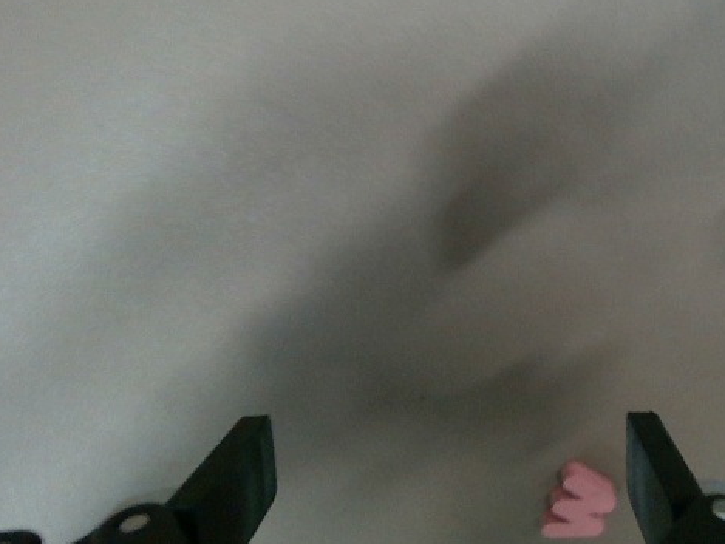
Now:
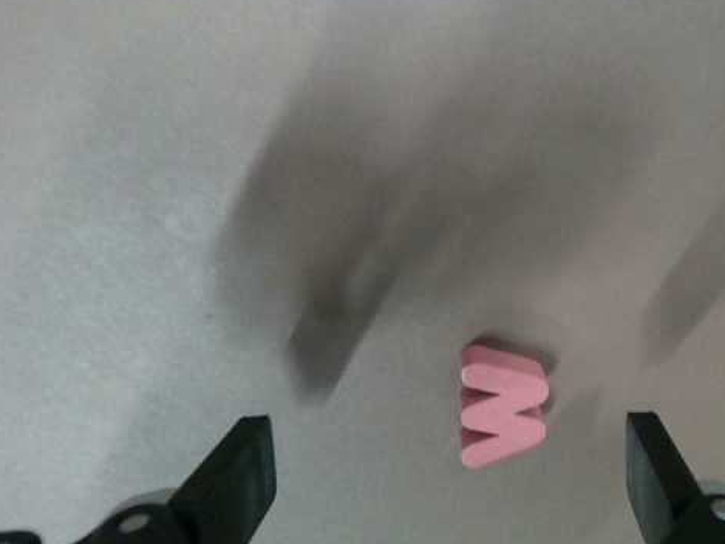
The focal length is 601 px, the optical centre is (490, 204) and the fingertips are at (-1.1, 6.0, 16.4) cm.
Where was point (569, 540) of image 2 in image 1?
out of view
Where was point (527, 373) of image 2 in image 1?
[606, 491]
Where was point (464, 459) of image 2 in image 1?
[545, 532]
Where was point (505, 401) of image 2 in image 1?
[585, 504]
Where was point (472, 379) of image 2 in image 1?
[568, 484]
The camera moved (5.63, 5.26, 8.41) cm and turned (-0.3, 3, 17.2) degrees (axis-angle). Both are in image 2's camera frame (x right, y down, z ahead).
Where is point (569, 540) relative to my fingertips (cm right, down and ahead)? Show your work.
In image 1: out of view, so can't triangulate
Depth ≈ 19.4 cm
Right of the camera ≈ 2.6 cm
Down from the camera ≈ 11.0 cm
Offset = (right, down, depth) - fingertips = (2.6, 11.0, 19.4) - (-1.1, 6.0, 16.4) = (3.7, 5.0, 3.0) cm
Between the fingers? no
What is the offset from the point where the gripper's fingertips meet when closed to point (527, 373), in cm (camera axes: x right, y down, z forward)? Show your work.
In image 1: (606, 491)
Lens distortion: small
With the camera's turn undone = (606, 491) rotated by (0.3, -3, -17.2) degrees = (652, 442)
Disparity in x = 652 - 527 = 125 px
Pixels from centre = 652 - 490 = 162 px
Depth = (focal length · move right - pixels from centre · move ahead) / disparity = (601 · 5.63 - 162 · 8.41) / 125 = (3383.63 - 1362.42) / 125 = 2021.21 / 125 = 16.2 cm
Right of the camera = (x - centre x) · depth / focal length = (527 - 490) · 16.2 / 601 = 1.0 cm
Down from the camera = (y - centre y) · depth / focal length = (373 - 204) · 16.2 / 601 = 4.6 cm
Offset = (right, down, depth) - fingertips = (1.0, 4.6, 16.2) - (-1.1, 6.0, 16.4) = (2.1, -1.4, -0.2) cm
Between the fingers? maybe
